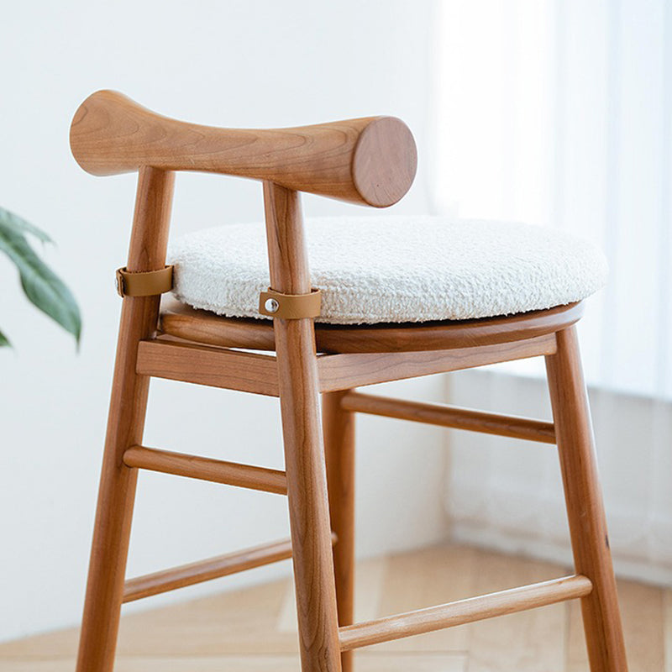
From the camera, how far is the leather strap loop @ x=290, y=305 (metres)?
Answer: ~1.33 metres
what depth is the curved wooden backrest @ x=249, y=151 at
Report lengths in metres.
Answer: ~1.32 metres
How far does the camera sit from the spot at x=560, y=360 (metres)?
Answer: ~1.57 metres
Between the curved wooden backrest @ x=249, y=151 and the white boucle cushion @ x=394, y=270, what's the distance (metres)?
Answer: ~0.17 metres
